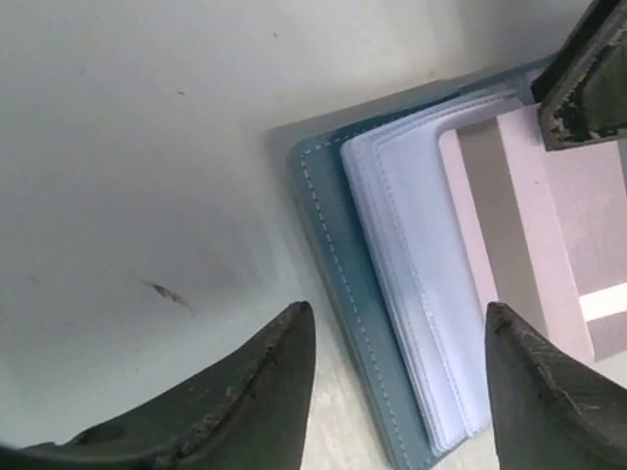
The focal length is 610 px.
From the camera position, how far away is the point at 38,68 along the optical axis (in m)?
0.14

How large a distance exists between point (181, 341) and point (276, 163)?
51mm

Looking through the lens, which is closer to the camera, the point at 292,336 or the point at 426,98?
the point at 292,336

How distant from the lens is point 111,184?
5.80 inches

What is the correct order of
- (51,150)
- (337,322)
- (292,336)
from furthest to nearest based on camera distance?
1. (337,322)
2. (51,150)
3. (292,336)

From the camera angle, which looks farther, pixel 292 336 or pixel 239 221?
pixel 239 221

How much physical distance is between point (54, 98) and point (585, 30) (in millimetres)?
132

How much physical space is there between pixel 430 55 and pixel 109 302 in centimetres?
11.0

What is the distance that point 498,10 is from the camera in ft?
0.61

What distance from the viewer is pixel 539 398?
84 millimetres

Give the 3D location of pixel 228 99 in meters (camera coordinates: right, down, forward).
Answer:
(-0.020, -0.034, 0.156)

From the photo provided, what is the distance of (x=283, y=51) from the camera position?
0.527 ft

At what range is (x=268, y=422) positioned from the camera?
9.9 cm

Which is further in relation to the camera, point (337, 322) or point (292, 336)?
point (337, 322)

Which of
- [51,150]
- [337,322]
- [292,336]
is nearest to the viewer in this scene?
[292,336]

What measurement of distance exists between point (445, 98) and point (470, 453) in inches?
4.43

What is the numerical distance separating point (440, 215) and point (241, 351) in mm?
79

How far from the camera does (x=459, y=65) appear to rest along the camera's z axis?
181 millimetres

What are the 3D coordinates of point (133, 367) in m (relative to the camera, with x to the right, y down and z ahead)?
(-0.042, 0.031, 0.151)

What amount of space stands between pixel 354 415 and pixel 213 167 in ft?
0.26

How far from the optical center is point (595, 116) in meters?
0.15

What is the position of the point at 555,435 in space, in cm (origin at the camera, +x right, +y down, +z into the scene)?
(3.2, 2.6, 7.6)

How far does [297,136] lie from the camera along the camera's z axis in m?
0.16
